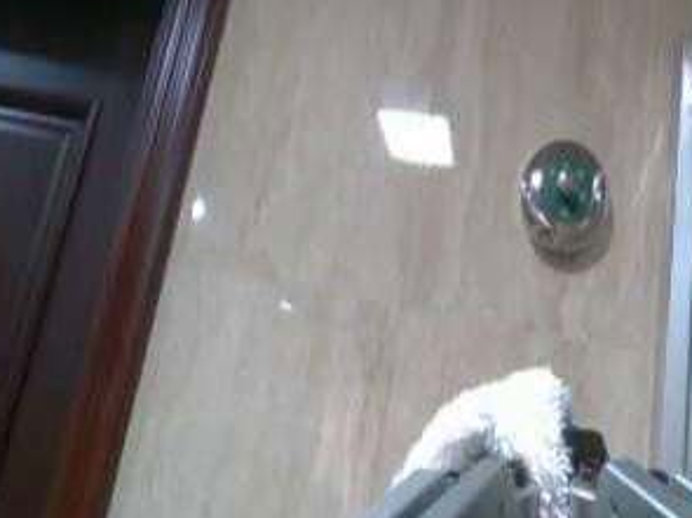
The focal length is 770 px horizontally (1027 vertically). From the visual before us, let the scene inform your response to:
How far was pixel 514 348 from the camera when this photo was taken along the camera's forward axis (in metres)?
0.74

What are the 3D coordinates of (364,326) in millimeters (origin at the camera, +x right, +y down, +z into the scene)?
(22, 51, 778)

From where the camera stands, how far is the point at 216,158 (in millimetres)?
852

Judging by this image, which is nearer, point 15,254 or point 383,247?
point 383,247

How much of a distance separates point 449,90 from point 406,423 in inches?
10.60

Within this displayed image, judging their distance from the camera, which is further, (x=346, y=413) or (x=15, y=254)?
(x=15, y=254)

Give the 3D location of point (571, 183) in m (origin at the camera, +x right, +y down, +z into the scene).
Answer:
(0.223, -0.055, 0.731)

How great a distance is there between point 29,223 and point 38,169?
0.05m

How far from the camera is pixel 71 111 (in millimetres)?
1018

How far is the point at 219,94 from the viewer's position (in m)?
0.87

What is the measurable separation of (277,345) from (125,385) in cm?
14.6

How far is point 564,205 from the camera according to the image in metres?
0.73

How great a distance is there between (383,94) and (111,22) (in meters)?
0.39

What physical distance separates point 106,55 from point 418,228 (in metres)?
0.47

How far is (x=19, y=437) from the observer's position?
942 millimetres

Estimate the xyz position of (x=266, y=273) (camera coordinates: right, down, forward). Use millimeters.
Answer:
(-77, 10, 813)

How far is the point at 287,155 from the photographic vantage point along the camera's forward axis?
837 millimetres

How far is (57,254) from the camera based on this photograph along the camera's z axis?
0.98 meters

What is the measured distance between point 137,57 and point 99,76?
4.9cm

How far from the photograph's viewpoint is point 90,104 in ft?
3.33

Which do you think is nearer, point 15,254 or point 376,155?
point 376,155
